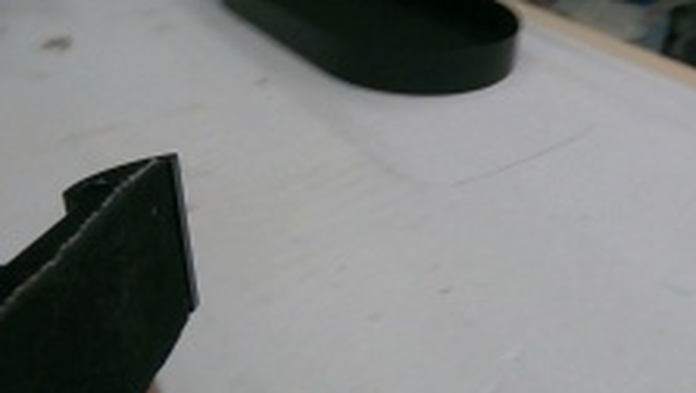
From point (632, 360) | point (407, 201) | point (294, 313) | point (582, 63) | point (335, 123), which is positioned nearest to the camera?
point (632, 360)

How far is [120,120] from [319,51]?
0.130 meters

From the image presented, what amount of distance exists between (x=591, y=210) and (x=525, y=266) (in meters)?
0.060

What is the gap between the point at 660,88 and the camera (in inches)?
17.41

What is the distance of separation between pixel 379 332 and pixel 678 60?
5.283 feet

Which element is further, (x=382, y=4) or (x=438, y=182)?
(x=382, y=4)

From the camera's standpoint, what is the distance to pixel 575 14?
2583 mm

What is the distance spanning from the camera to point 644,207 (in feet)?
1.061

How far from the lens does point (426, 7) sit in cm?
56.3

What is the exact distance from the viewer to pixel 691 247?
296 millimetres

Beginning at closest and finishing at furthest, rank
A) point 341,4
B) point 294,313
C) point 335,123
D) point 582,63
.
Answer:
point 294,313 < point 335,123 < point 582,63 < point 341,4

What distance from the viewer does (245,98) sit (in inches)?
16.70

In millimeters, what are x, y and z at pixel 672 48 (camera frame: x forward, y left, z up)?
(1600, -818, 373)

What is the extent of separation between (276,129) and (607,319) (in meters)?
0.212

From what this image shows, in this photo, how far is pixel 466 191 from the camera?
337mm

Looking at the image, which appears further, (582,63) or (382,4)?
(382,4)

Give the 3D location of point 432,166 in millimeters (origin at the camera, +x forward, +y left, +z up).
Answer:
(356, -45, 16)

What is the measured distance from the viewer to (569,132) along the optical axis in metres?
0.390

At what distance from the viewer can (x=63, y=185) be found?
1.124 feet

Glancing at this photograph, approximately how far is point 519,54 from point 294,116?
0.189 metres

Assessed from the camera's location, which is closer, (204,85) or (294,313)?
(294,313)

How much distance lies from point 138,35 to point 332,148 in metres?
0.220

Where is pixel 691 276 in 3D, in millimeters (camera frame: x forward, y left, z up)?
(280, -149, -35)
